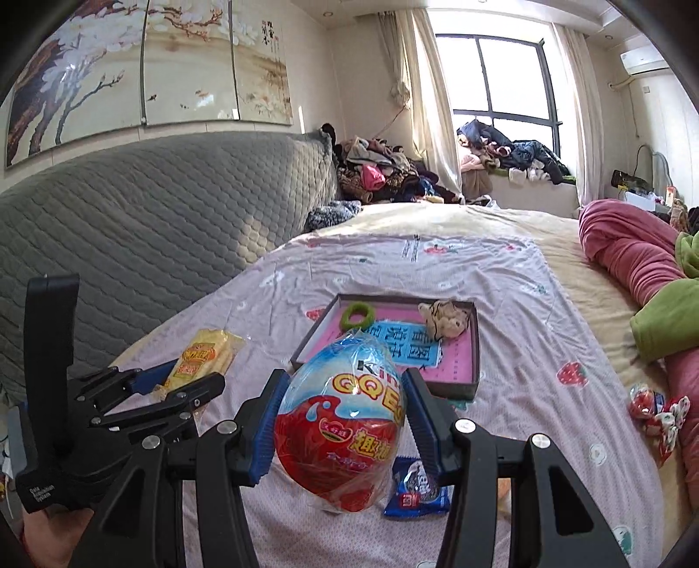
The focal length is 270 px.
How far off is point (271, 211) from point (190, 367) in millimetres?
1107

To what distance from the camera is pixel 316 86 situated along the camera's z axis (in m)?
1.814

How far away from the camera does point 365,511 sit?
8.81 inches

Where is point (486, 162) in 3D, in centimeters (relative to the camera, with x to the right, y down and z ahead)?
(141.0, -145.2, 217.7)

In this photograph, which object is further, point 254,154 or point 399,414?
point 254,154

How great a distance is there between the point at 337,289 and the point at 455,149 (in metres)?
2.309

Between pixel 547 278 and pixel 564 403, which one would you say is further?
pixel 547 278

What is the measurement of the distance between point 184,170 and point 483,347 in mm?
1014

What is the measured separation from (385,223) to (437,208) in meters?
0.429

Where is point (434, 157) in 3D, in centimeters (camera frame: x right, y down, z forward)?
(82.3, -140.8, 216.6)

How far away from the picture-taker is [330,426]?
0.271ft

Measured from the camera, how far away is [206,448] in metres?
0.061

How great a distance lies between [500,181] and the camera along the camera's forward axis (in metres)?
2.232

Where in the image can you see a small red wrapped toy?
(655, 406)

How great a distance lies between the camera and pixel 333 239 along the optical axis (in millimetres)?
1032

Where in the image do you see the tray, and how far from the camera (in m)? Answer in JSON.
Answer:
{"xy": [474, 350], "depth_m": 0.422}

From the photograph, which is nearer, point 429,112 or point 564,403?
point 564,403

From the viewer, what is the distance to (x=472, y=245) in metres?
0.845

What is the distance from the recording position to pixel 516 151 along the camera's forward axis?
6.837ft
